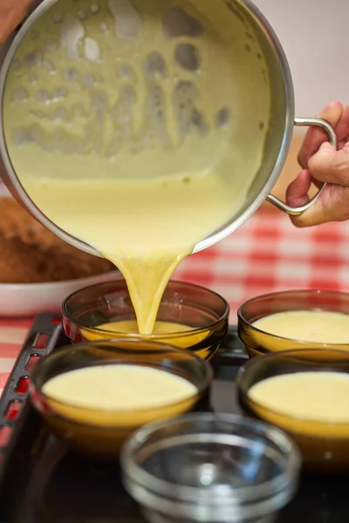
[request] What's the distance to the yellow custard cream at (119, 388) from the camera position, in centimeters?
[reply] Approximately 86.7 centimeters.
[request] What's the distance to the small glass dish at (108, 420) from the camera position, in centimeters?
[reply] Approximately 80.2 centimeters.
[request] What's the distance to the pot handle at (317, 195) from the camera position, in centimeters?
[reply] Approximately 103.9 centimeters.
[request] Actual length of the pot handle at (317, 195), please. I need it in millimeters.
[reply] Roughly 78 millimeters at its longest.
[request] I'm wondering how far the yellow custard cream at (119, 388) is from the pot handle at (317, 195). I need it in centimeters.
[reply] About 26.6 centimeters, straight-line.
